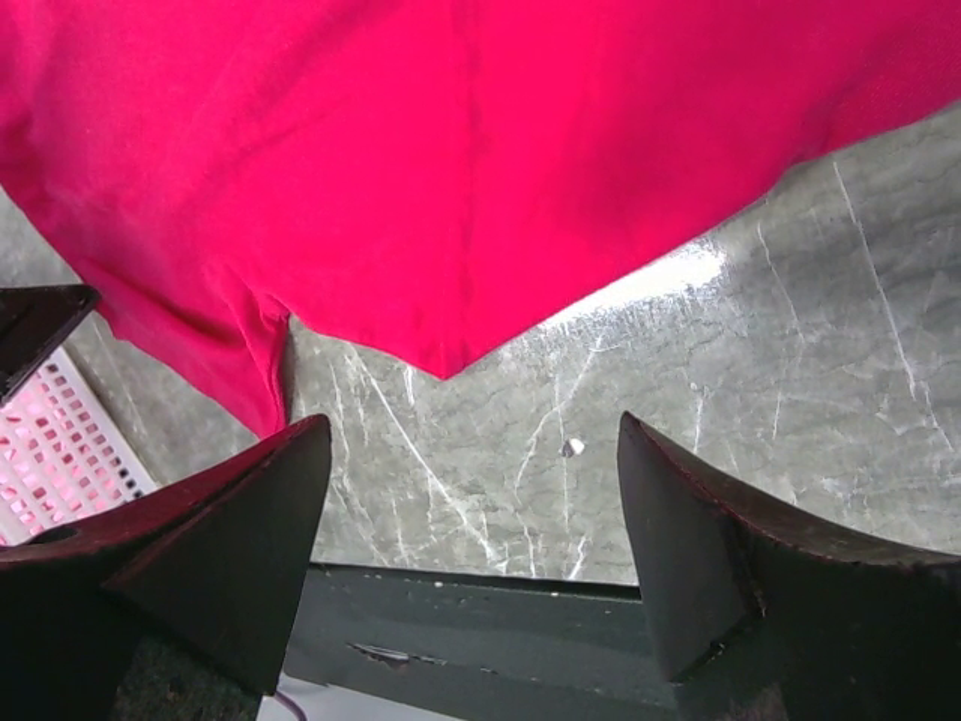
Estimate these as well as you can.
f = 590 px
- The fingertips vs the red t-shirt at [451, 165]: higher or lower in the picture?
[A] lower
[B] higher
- [A]
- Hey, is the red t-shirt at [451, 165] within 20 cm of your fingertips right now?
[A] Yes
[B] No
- [A]
